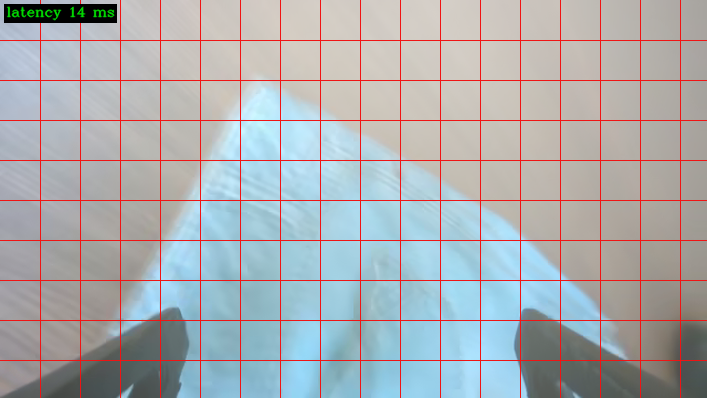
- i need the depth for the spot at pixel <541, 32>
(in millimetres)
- roughly 382mm
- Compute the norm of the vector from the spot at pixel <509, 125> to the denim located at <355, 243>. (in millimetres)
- roughly 210mm
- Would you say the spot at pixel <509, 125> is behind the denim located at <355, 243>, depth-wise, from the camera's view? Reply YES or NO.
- YES
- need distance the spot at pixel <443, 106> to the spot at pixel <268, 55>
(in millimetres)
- roughly 153mm
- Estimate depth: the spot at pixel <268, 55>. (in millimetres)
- roughly 219mm
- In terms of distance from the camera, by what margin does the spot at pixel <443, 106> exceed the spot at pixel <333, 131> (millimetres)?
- roughly 58mm
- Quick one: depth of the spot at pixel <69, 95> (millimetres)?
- roughly 166mm
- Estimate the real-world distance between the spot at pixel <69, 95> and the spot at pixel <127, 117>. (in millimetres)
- roughly 25mm
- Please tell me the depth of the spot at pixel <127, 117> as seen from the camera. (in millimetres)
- roughly 179mm
